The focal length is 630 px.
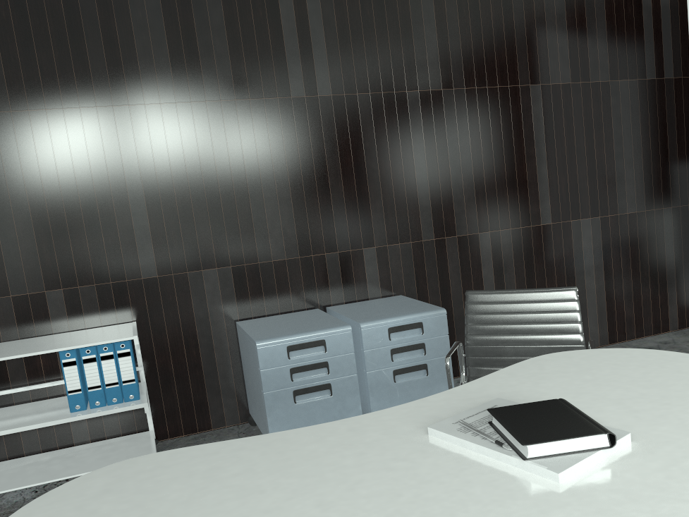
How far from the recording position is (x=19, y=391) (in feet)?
10.1

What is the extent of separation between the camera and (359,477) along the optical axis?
1.09 meters

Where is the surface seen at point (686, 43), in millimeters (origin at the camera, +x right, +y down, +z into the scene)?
(2349, -1477, 4304)

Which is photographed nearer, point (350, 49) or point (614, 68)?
point (350, 49)

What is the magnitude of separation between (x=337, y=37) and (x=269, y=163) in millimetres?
818

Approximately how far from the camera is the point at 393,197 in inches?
144

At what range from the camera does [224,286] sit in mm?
3369

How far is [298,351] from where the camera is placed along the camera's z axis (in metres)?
2.96

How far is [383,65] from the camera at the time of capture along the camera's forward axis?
11.8 feet

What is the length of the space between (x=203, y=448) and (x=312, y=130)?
2.45m

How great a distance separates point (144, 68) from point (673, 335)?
3818 mm

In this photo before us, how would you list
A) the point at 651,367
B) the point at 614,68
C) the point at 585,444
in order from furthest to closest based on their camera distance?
the point at 614,68 → the point at 651,367 → the point at 585,444

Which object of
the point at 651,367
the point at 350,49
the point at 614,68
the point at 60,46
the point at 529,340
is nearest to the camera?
the point at 651,367

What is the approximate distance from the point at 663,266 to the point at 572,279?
0.76 m

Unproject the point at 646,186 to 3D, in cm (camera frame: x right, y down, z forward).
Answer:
(205, -49, 426)

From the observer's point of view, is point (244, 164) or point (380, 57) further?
point (380, 57)

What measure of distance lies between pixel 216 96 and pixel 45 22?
2.85 ft

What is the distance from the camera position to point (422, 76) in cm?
367

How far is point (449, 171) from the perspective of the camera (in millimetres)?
3762

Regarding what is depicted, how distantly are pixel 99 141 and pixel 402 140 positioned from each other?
165 centimetres

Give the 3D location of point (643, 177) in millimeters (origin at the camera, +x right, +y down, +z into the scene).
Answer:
(2026, -550, 4247)

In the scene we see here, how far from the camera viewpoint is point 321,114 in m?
3.48

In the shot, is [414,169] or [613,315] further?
[613,315]
